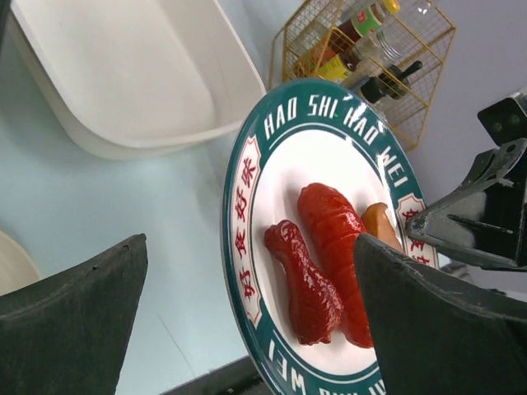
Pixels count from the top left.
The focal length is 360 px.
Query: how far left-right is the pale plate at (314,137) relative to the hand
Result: Right: 4.1 cm.
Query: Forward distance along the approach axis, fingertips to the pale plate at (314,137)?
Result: Roughly 9.1 cm.
